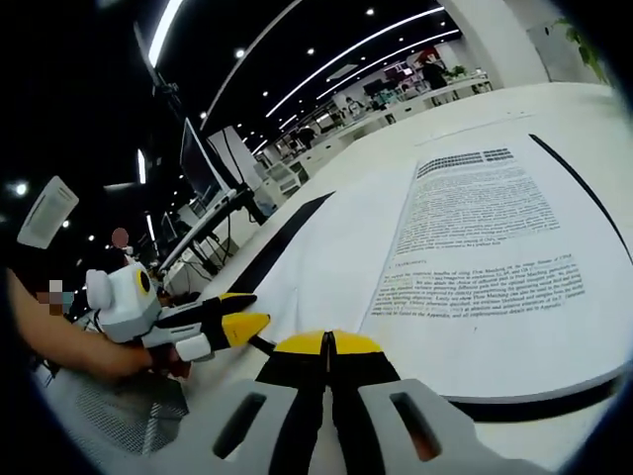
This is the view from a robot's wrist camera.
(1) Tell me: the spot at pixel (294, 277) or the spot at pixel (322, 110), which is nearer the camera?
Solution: The spot at pixel (294, 277).
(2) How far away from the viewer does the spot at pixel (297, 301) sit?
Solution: 18.3 centimetres.
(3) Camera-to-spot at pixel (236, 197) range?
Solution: 51.9 centimetres.
